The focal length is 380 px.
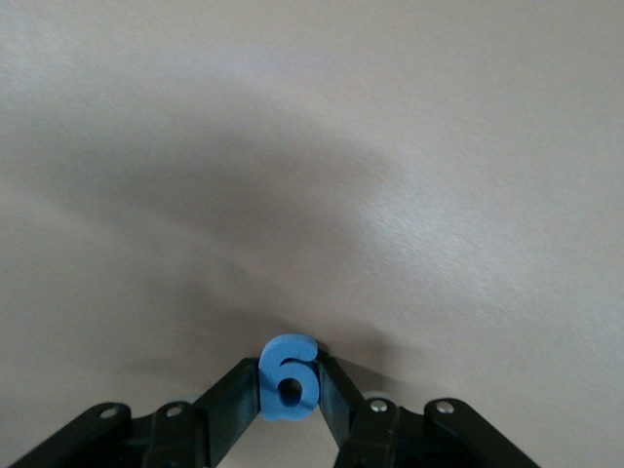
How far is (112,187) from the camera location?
142mm

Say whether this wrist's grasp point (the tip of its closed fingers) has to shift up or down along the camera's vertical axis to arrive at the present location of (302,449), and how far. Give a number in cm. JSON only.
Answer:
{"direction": "down", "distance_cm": 2.9}

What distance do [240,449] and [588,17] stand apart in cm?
21.5

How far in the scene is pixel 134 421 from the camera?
107mm

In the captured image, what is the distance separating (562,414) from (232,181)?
0.164m

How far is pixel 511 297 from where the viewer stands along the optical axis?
0.489 ft

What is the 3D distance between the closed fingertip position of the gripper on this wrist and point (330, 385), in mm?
35

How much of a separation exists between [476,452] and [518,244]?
8.5cm

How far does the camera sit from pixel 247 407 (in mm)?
136

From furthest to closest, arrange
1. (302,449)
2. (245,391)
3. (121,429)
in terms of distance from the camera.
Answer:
(302,449), (245,391), (121,429)

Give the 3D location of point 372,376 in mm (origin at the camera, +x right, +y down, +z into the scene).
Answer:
(24, 57, 152)

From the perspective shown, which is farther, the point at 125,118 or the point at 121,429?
the point at 125,118

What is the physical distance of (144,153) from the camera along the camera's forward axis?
14.0 cm

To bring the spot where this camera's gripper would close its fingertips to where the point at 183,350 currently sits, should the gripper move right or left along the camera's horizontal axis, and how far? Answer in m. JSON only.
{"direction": "left", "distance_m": 0.041}

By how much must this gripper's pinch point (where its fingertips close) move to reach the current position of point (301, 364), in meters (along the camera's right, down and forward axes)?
(0.006, -0.012, -0.024)

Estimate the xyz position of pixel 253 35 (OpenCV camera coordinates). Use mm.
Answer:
(-22, -73, 136)

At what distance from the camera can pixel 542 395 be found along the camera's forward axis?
154 mm

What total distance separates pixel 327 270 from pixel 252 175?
0.151ft

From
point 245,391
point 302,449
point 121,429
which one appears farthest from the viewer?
point 302,449

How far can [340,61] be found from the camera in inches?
5.43

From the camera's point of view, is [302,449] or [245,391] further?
[302,449]

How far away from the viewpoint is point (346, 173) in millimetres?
142

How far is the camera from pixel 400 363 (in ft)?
0.496

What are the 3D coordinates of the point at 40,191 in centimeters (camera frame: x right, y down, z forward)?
(-10.4, -1.7, 14.1)

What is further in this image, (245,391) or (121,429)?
(245,391)

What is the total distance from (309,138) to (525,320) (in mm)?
111

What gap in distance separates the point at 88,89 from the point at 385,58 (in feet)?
0.360
